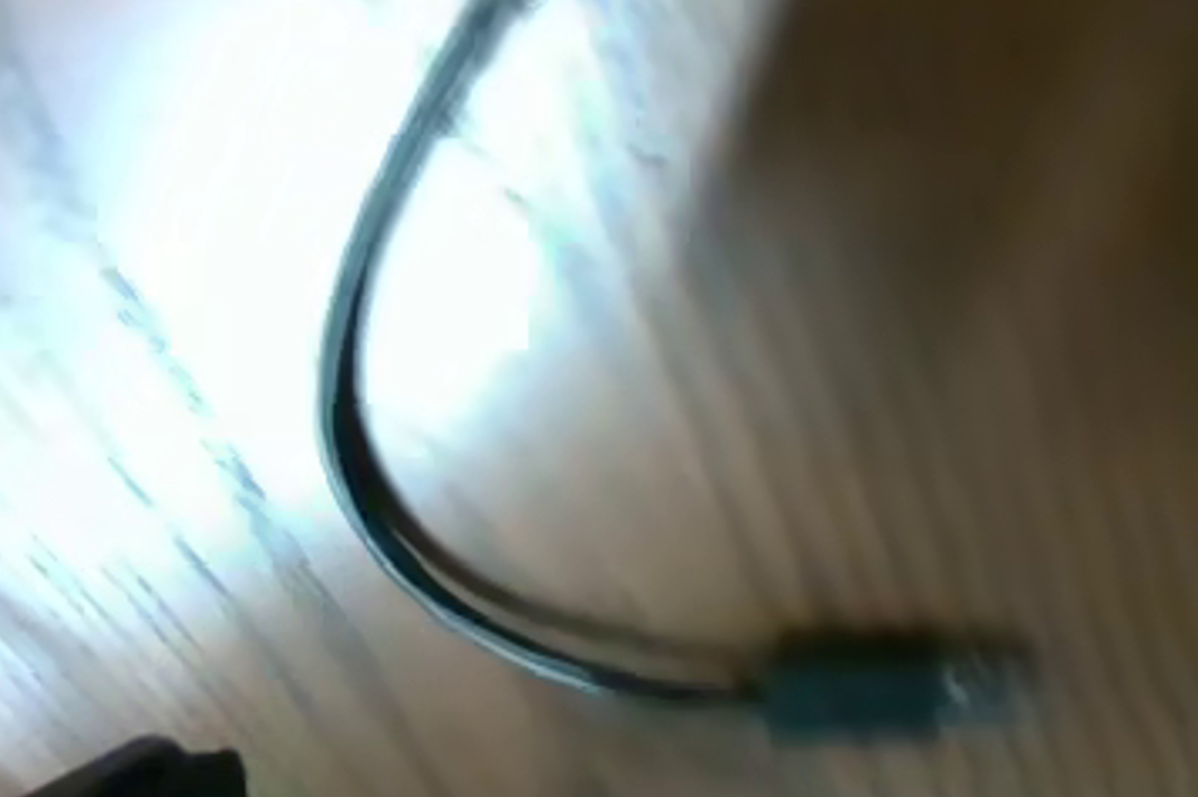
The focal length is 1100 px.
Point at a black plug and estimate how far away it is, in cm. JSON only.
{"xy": [859, 684], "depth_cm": 17.5}
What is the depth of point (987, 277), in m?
0.143
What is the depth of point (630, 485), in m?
0.165
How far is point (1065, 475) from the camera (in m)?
0.157
